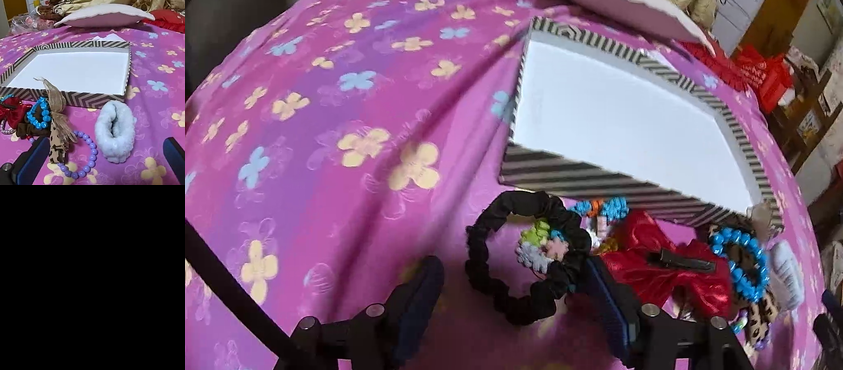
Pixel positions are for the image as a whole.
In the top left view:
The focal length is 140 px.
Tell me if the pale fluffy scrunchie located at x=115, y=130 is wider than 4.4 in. no
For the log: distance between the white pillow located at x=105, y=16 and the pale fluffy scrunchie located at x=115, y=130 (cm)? about 50.1 cm
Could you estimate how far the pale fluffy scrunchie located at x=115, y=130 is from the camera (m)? about 0.171 m
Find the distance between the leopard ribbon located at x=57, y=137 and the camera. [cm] about 16.3 cm
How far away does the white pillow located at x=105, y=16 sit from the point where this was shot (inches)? about 19.4 in
